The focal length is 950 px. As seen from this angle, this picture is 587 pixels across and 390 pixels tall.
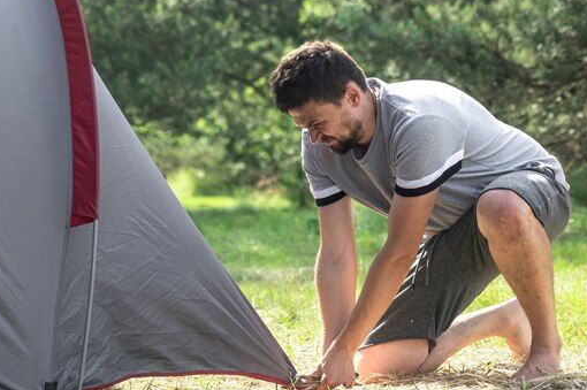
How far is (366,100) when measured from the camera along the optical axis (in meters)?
3.18

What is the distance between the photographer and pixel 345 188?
3.48m

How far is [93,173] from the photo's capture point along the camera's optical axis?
116 inches

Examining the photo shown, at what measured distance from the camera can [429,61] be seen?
25.0 ft

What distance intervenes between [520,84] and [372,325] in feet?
16.6

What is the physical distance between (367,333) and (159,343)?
685 mm

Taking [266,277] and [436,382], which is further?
[266,277]

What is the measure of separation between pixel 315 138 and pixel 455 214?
0.65 meters

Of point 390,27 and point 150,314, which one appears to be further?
point 390,27

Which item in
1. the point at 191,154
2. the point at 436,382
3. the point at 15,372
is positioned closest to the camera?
the point at 15,372

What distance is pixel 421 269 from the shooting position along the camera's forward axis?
3.65 metres

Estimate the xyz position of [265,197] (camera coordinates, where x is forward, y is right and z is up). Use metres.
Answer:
(13.41, -0.40, -0.03)

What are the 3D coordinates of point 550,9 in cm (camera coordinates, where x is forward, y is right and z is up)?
(720, 193, 139)

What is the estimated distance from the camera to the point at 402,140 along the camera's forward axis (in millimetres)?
3079

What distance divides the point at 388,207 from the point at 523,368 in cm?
74

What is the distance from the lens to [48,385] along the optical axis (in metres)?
2.90

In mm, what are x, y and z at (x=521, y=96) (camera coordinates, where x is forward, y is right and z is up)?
(7791, 1854, 804)

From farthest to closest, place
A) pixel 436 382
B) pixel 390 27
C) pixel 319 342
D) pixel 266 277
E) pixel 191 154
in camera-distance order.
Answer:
1. pixel 191 154
2. pixel 390 27
3. pixel 266 277
4. pixel 319 342
5. pixel 436 382

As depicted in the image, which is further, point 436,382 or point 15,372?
point 436,382

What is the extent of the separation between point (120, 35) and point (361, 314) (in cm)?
753

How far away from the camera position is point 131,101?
32.2 ft

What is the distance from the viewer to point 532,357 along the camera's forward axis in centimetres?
334

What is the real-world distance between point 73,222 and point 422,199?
1.11 meters
